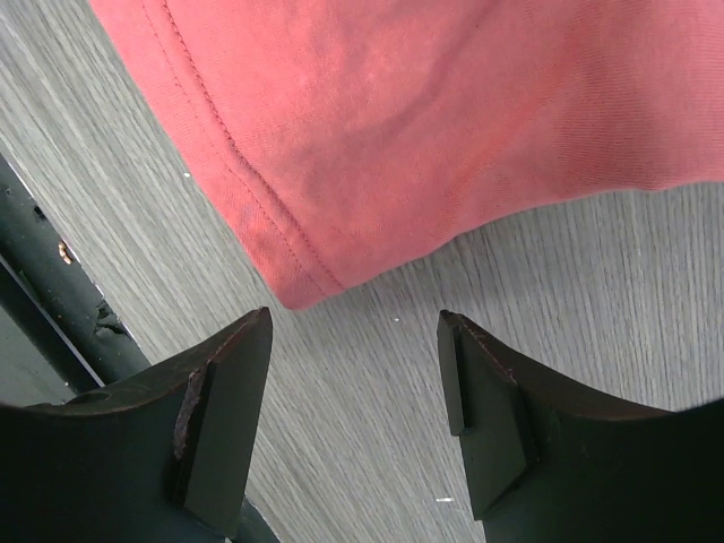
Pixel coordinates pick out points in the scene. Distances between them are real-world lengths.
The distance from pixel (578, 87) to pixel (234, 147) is 95 mm.
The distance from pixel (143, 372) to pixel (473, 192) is 102 mm.
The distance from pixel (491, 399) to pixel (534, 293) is 83 mm.
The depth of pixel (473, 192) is 137 mm.
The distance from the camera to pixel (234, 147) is 128 mm.
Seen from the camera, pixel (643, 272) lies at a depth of 162 mm.
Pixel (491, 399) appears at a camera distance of 97 mm.
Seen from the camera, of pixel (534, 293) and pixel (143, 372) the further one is pixel (534, 293).
